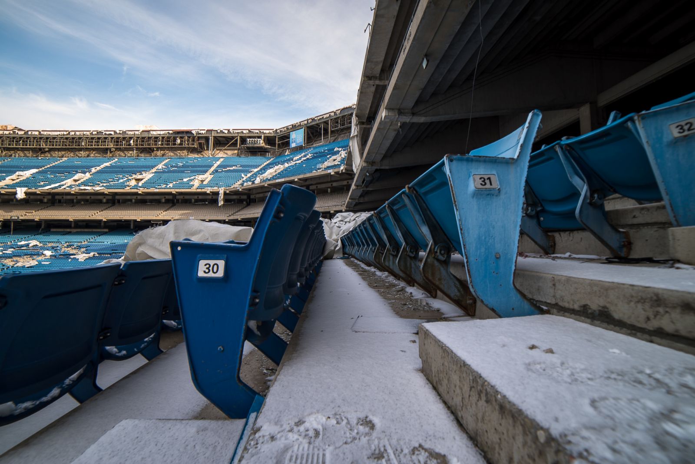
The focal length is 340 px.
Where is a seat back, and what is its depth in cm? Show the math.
Pixel: (279, 249)
Edge pixels: (260, 320), (297, 187)
Apparent size = √((297 - 260)² + (320 - 187)²) = 138 px
Real size ≈ 51.7 cm
Distance = focal length · real size / apparent size = 340 · 51.7 / 138 = 127.4 cm
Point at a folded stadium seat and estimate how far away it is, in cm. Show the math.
Pixel: (237, 297)
Edge pixels: (203, 395), (287, 185)
Apparent size = √((287 - 203)² + (395 - 185)²) = 226 px
Real size ≈ 75.4 cm
Distance = focal length · real size / apparent size = 340 · 75.4 / 226 = 113.4 cm
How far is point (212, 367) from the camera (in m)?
1.134
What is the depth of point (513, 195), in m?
1.293
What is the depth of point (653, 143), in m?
1.439
